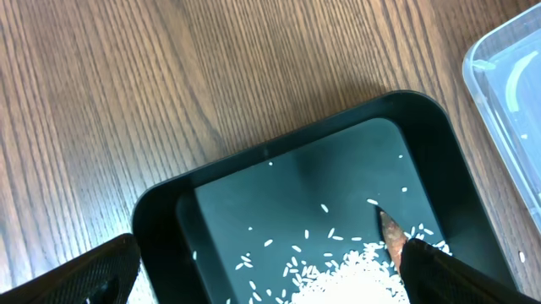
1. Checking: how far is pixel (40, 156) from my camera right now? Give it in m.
0.206m
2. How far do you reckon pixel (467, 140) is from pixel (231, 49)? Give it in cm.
17.3cm
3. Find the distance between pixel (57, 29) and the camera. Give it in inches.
8.1in
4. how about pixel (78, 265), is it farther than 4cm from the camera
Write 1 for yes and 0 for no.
1
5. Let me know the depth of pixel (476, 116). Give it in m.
0.182m
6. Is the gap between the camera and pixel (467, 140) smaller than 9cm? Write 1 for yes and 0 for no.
0
